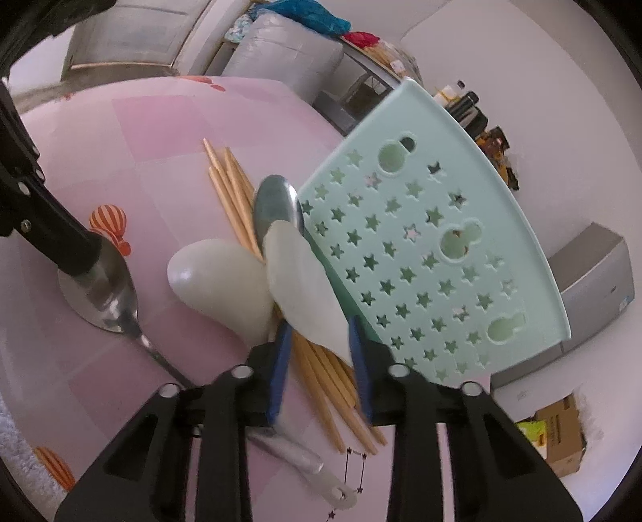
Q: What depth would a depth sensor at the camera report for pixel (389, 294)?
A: 15.7 cm
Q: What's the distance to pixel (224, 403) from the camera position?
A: 6.2 cm
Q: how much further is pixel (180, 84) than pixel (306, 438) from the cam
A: 8.8 cm
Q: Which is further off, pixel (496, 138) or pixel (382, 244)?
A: Pixel (496, 138)
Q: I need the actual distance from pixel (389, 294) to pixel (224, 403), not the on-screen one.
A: 12.3 cm
